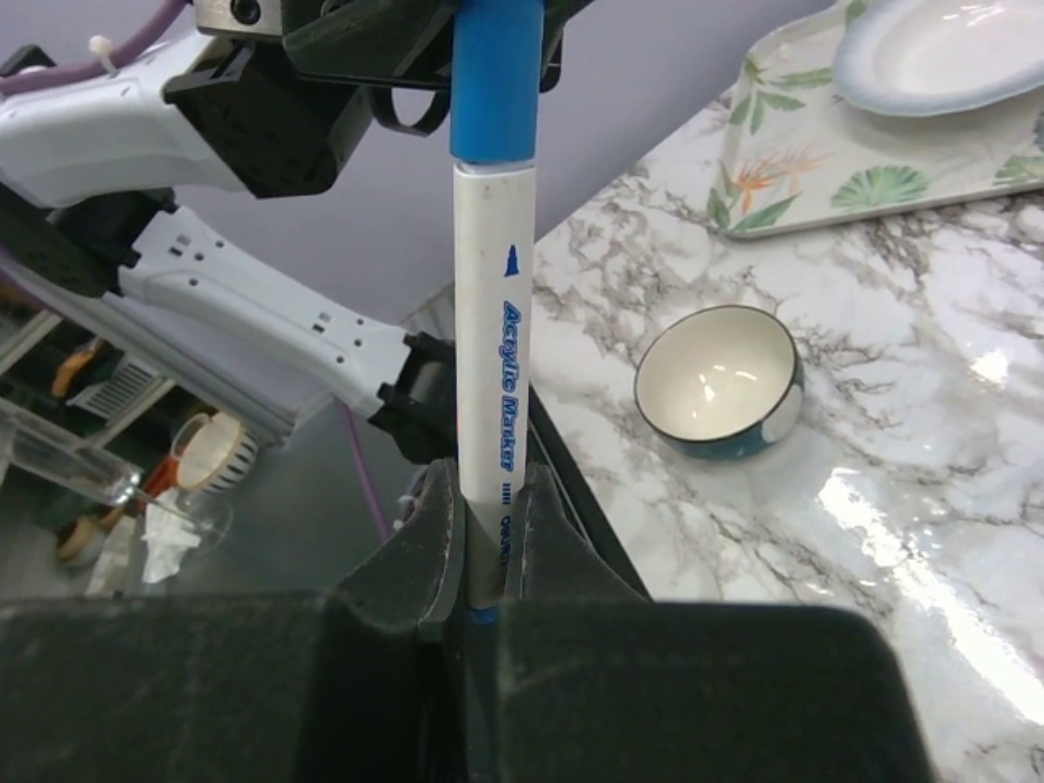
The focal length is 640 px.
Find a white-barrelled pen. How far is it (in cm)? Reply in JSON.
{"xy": [496, 359], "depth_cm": 10.3}
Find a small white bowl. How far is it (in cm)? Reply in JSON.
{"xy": [718, 380], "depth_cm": 48.5}
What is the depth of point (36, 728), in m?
0.030
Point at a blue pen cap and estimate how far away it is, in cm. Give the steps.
Location: (496, 82)
Opposite edges: (452, 80), (537, 84)
Apparent size = sqrt((537 - 452)**2 + (84 - 80)**2) = 85 px
Physical size ~ 1.1 cm
Distance from the camera = focal length * physical size / apparent size = 640 * 1.1 / 85 = 8.3 cm
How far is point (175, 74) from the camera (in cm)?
26.3
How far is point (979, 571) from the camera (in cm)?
34.7
